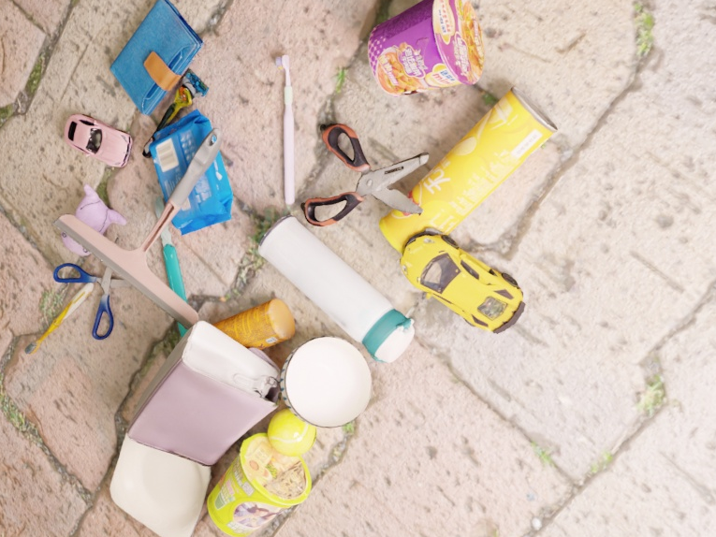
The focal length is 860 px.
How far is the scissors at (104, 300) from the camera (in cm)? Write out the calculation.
Edges: (59, 264), (108, 337)
Actual size across the line of sight ≈ 13.4 cm
Apparent size = √((108 − 59)² + (337 − 264)²) = 88 px
Depth = focal length × actual size ÷ apparent size = 860 × 13.4 ÷ 88 = 131.0 cm
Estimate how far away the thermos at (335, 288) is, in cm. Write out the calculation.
Edges: (270, 228), (405, 350)
Actual size across the line of sight ≈ 23.0 cm
Apparent size = √((405 − 270)² + (350 − 228)²) = 182 px
Depth = focal length × actual size ÷ apparent size = 860 × 23.0 ÷ 182 = 108.7 cm
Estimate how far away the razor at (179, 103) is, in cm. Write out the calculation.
Edges: (204, 83), (143, 153)
Actual size across the line of sight ≈ 13.2 cm
Apparent size = √((204 − 143)² + (153 − 83)²) = 93 px
Depth = focal length × actual size ÷ apparent size = 860 × 13.2 ÷ 93 = 122.1 cm
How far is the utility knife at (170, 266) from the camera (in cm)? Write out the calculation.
Edges: (157, 198), (186, 331)
Actual size across the line of sight ≈ 19.7 cm
Apparent size = √((186 − 157)² + (331 − 198)²) = 136 px
Depth = focal length × actual size ÷ apparent size = 860 × 19.7 ÷ 136 = 124.6 cm
